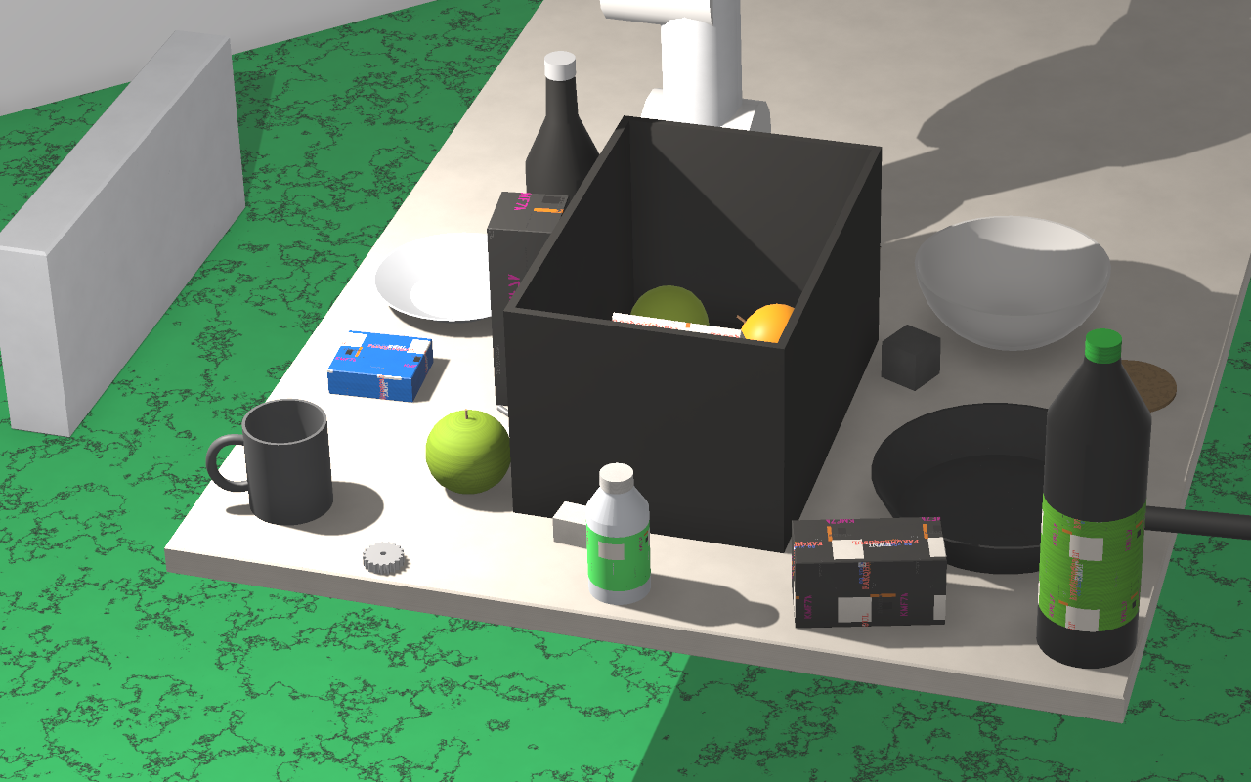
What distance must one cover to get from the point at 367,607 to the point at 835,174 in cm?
126.4

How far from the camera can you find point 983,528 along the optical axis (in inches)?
128.71

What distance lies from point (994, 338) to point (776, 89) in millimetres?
629

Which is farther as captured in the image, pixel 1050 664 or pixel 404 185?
pixel 404 185

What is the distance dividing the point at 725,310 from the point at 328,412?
41.8 cm

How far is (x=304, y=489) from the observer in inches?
129.48

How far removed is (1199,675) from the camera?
434.0 cm

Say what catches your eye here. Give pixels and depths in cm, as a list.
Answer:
- mug [281,461]: 326.7 cm

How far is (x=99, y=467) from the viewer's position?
4780 mm

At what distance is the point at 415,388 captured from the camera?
3.48m

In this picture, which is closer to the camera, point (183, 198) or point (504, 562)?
point (504, 562)

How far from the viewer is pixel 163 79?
5.09 metres

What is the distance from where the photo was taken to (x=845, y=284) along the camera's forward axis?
335.7 cm

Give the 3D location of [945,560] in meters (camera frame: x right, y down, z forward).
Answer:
(0.280, 0.148, 3.114)

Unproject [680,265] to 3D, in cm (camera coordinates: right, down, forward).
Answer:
(5.5, -12.6, 356.5)

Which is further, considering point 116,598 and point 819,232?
point 116,598

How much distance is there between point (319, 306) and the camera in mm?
5118

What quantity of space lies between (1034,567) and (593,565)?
1.305 ft
